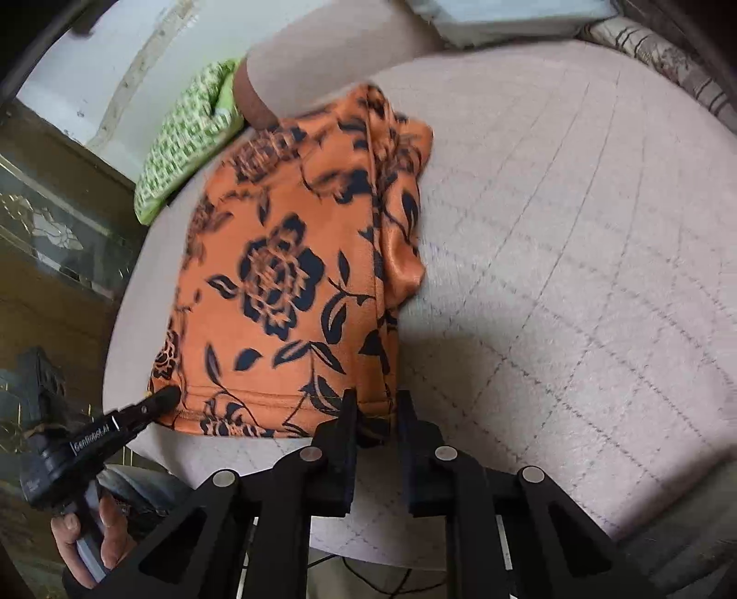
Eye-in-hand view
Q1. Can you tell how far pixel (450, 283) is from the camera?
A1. Pixel (450, 283) sits about 155mm away.

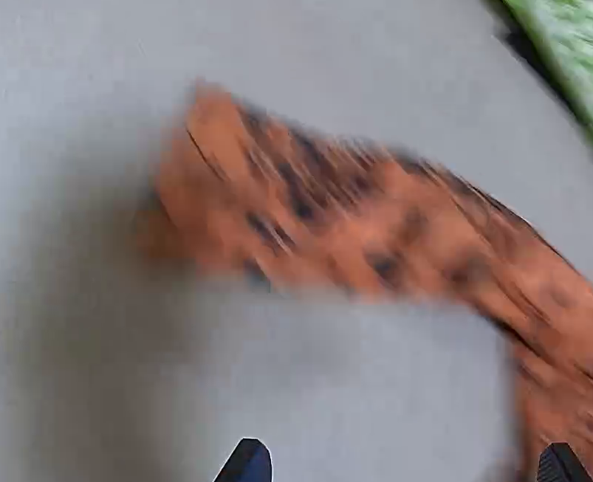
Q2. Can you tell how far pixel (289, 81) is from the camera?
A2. Pixel (289, 81) sits about 314mm away.

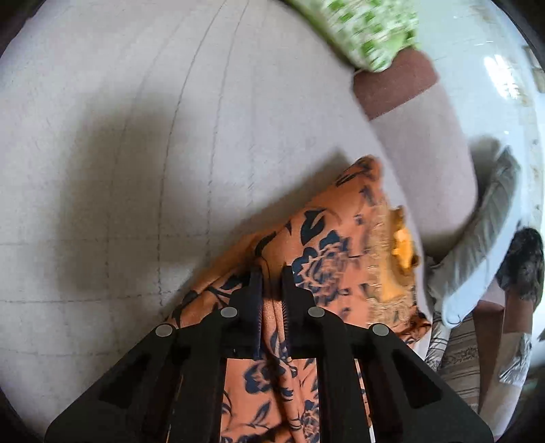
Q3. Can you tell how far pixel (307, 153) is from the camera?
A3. Pixel (307, 153) sits about 215mm away.

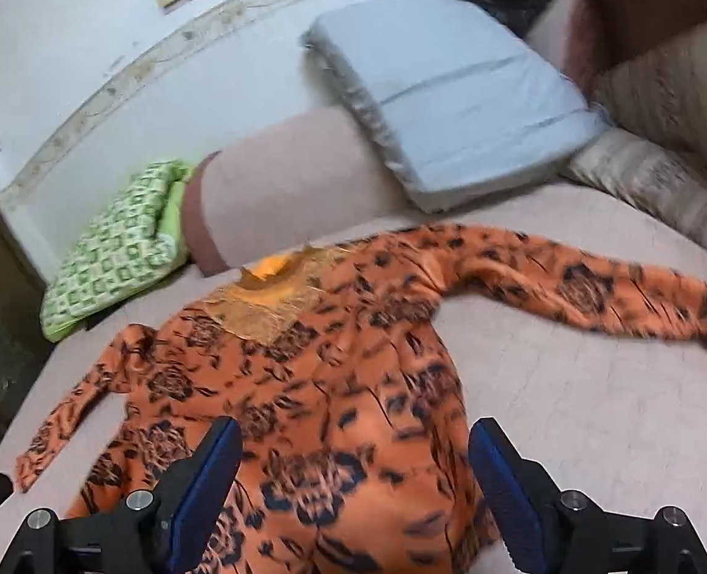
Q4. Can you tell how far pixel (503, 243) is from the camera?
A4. Pixel (503, 243) sits about 377mm away.

